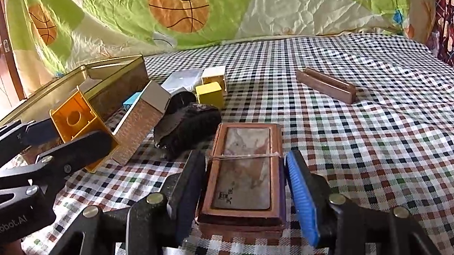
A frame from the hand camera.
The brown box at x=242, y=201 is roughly 3.9 centimetres across.
